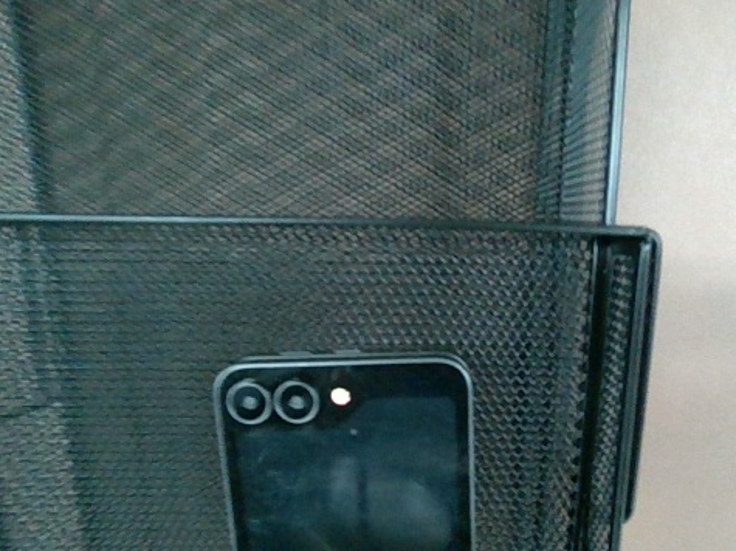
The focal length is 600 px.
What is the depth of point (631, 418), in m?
0.17
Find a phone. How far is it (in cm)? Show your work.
Location: (346, 449)
Edges: (226, 491), (472, 485)
Apparent size = √((472 - 226)² + (491 - 485)²) = 246 px
Actual size ≈ 7.1 cm
Distance from the camera = focal length · actual size / apparent size = 600 · 7.1 / 246 = 17.3 cm
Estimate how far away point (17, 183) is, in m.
0.28
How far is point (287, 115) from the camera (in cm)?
27.9
